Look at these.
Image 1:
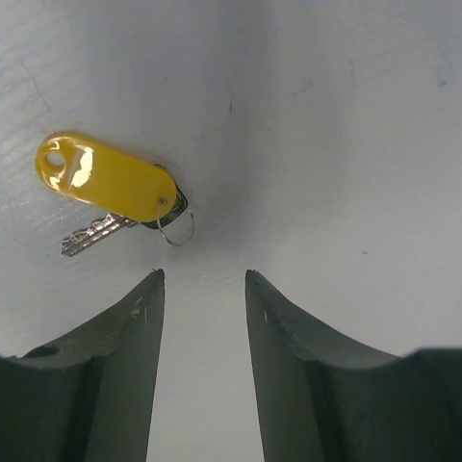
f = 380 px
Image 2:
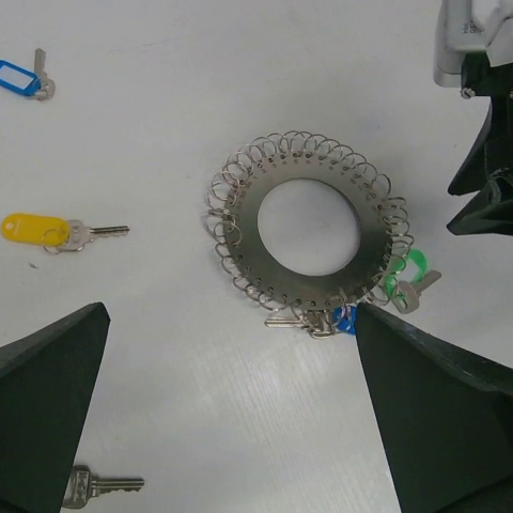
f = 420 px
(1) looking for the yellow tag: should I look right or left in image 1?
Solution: left
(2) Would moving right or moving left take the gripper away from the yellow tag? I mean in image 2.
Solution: right
